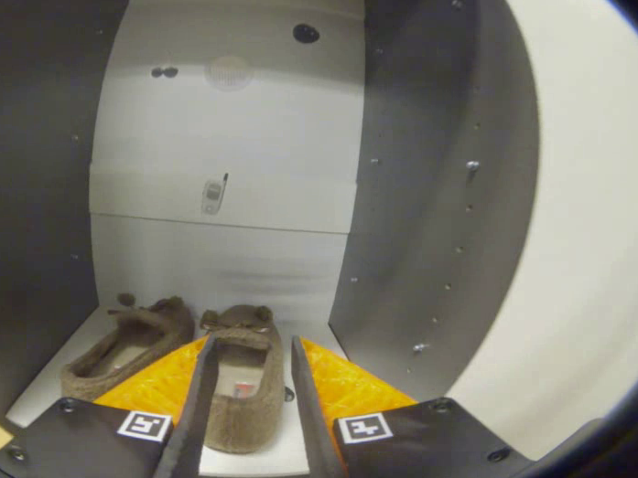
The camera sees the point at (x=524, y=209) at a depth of 12.9 cm.
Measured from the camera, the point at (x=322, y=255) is 37.3 cm away.
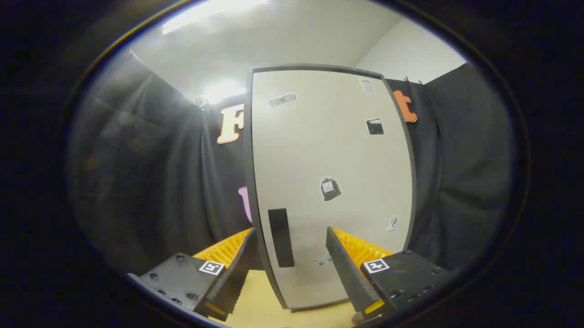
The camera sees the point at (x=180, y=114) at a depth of 67.6 cm.
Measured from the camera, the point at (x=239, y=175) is 76.4 cm away.
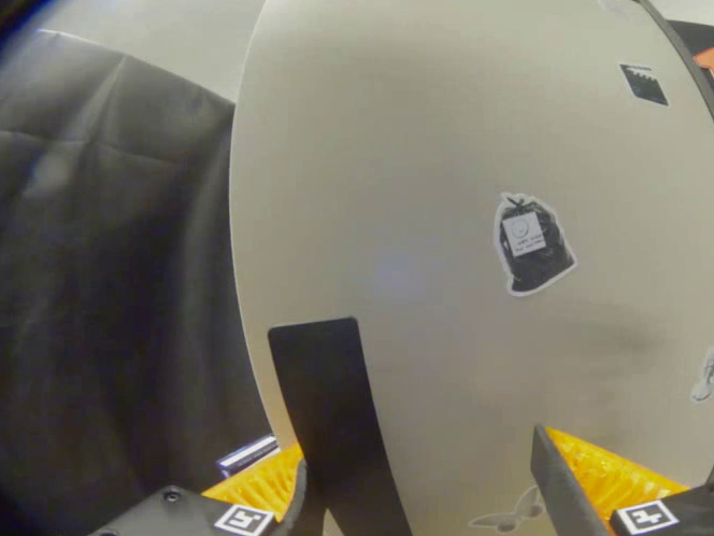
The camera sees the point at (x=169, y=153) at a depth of 77.3 cm.
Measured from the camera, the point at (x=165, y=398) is 68.0 cm away.
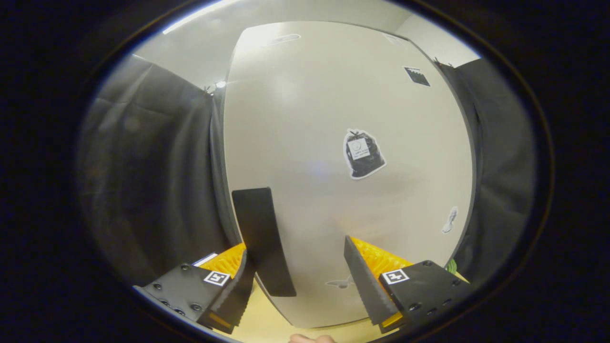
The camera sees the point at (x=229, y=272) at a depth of 8.1 cm.
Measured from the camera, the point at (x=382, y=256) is 10.3 cm away.
